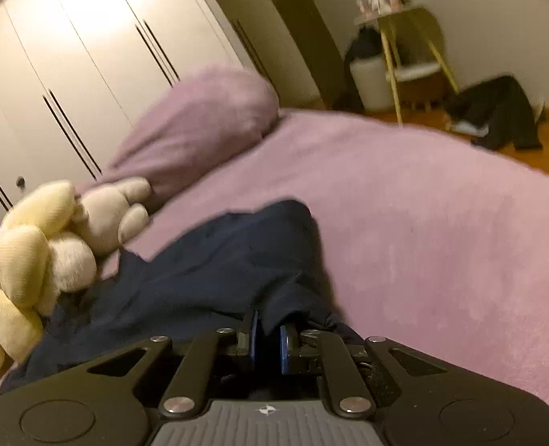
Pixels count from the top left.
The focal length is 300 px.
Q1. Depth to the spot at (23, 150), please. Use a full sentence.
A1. Seen from the camera, the spot at (23, 150) lies at a depth of 1543 millimetres.

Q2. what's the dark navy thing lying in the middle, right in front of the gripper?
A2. it's a piece of dark fabric, folded or bunched up.

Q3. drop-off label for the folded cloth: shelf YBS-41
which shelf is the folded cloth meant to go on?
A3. shelf YBS-41

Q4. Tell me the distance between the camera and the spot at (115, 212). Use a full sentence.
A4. From the lens, the spot at (115, 212) is about 568 millimetres away.

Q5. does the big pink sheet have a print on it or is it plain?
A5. plain, no print

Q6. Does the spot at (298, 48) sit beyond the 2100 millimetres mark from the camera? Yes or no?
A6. yes

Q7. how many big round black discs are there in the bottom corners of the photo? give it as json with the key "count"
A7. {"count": 2}

